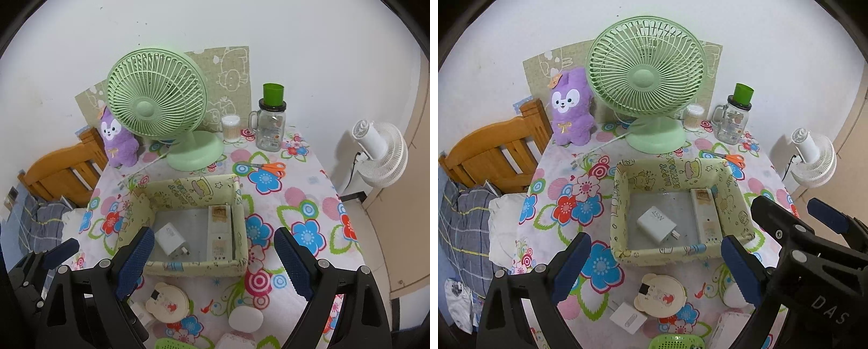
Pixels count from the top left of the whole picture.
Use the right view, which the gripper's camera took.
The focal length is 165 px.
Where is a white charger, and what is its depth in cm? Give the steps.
Location: (657, 224)
Edge pixels: (649, 237), (668, 217)
Size in pixels = √((668 - 649)² + (237 - 217)²) = 28 px
Actual size ≈ 4.6 cm
Distance = focal length · actual size / size in pixels = 165 · 4.6 / 28 = 27.1 cm
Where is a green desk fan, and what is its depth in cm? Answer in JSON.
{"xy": [646, 83], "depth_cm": 23.3}
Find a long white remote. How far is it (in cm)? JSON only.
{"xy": [705, 215], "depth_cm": 29.3}
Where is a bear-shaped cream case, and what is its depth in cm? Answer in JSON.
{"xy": [661, 295], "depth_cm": 22.2}
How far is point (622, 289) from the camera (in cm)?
23.6
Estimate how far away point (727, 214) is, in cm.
26.8
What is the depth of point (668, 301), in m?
0.214
